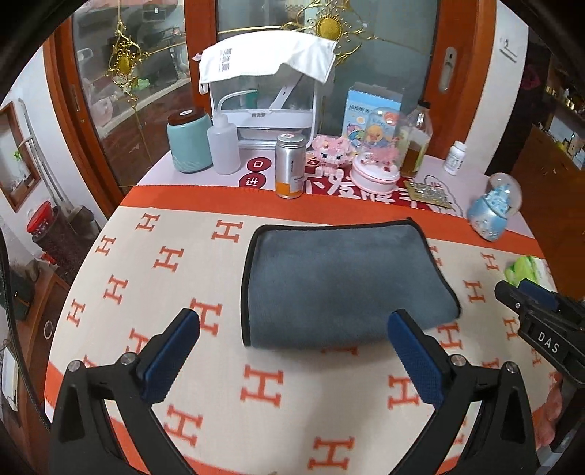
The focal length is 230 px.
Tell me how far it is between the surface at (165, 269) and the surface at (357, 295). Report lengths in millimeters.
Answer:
about 285 mm
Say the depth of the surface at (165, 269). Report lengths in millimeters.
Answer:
about 311 mm
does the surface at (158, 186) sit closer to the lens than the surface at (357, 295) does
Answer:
no
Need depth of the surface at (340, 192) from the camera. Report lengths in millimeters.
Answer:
about 433 mm
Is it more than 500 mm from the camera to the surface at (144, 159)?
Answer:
yes
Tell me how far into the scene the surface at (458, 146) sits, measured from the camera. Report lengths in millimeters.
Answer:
about 462 mm
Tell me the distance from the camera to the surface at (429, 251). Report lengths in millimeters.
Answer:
about 316 mm
